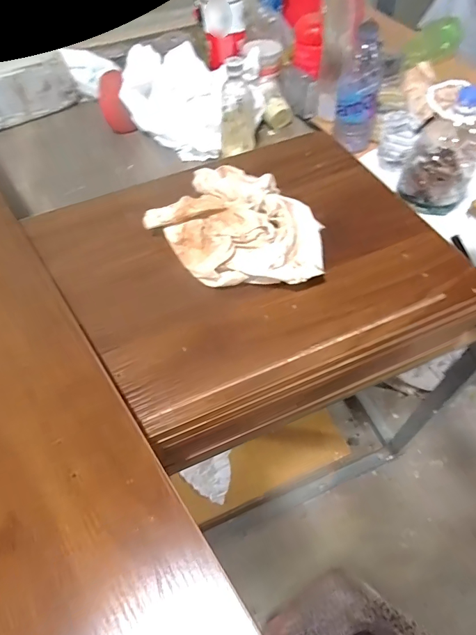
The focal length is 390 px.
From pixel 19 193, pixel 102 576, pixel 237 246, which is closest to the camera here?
pixel 102 576

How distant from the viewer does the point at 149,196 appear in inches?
21.93

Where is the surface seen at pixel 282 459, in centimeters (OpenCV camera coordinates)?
(14.2, 44.7, 123.6)

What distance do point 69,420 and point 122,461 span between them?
62 millimetres

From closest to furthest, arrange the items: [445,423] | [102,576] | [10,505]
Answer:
[102,576]
[10,505]
[445,423]

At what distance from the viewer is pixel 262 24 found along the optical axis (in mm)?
871

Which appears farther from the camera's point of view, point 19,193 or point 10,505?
point 19,193

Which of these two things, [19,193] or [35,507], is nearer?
[35,507]

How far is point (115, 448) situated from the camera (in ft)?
1.042

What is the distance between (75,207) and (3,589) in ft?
1.450

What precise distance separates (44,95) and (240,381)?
812mm

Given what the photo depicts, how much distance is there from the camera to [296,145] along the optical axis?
588 mm

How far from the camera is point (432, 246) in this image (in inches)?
17.35

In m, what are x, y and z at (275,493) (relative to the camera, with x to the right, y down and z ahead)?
(0.113, 0.533, 1.188)

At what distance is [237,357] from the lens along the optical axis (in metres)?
0.378

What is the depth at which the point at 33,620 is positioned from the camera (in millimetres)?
253

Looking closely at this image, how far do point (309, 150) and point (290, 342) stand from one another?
337 millimetres

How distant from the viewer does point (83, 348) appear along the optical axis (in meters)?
0.372

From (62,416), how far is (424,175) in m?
0.568

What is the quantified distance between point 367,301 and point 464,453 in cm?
106.4

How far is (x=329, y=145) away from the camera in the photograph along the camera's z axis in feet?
1.859

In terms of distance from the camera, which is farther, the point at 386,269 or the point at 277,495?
the point at 277,495

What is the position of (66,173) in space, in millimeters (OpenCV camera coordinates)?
(-326, -274, 745)
